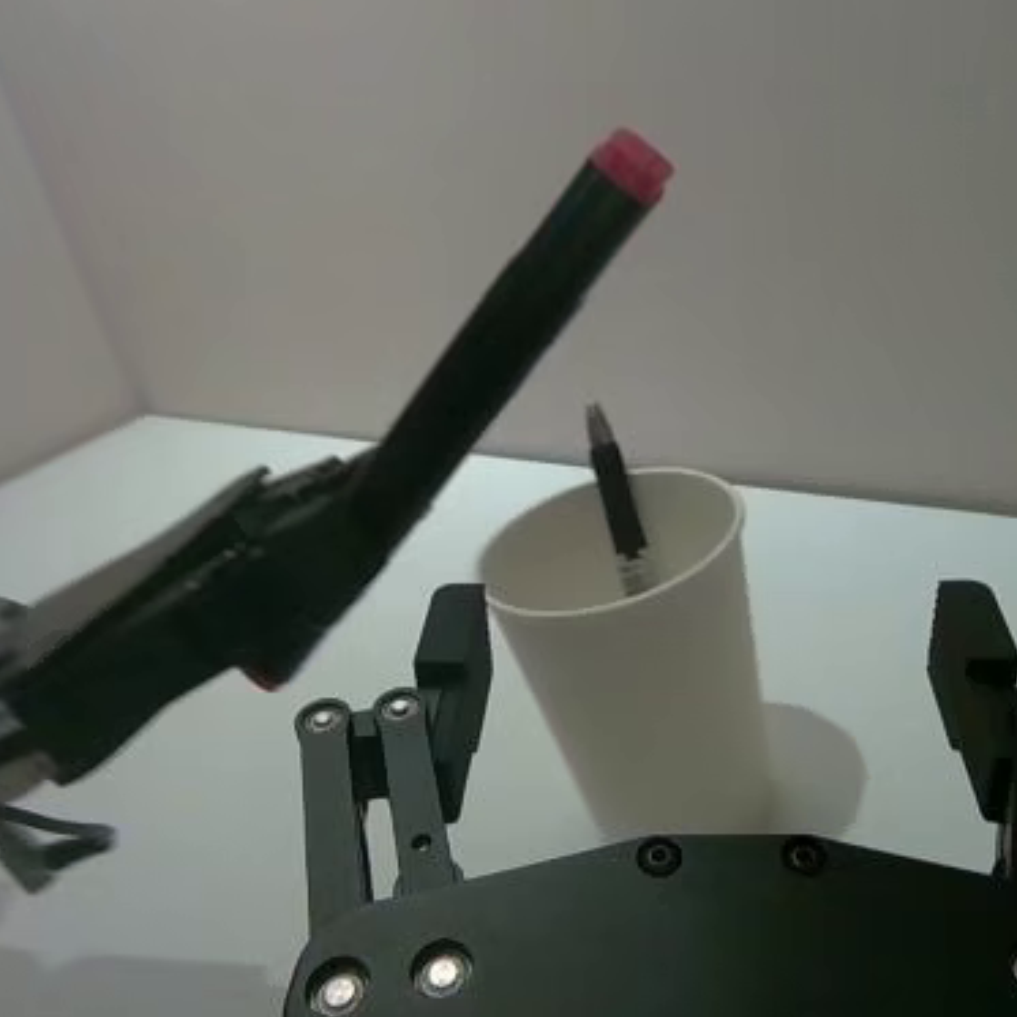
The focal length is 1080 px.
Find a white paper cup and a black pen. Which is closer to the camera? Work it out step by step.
White paper cup: pixel (647, 680), depth ≈ 31.4 cm
Black pen: pixel (603, 453), depth ≈ 37.3 cm
Depths: 31.4 < 37.3
Answer: white paper cup
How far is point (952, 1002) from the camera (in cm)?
10.1
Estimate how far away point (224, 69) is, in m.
0.72
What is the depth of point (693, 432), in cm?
61.6
